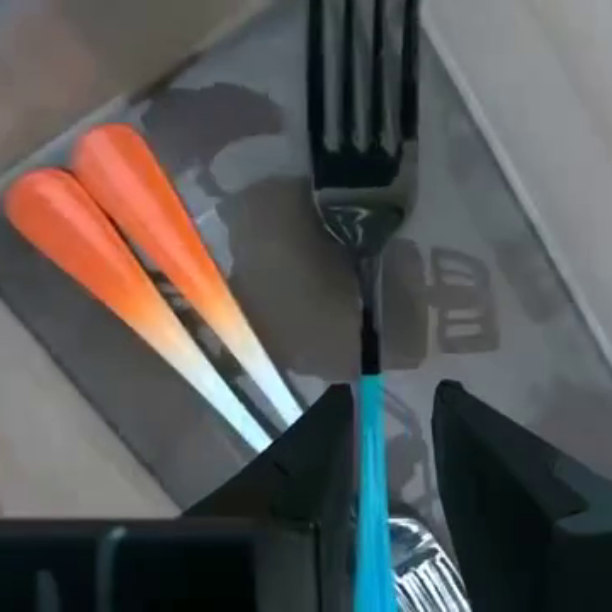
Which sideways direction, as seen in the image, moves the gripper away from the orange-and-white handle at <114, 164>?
Right
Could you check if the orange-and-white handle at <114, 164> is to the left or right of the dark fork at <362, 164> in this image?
Left
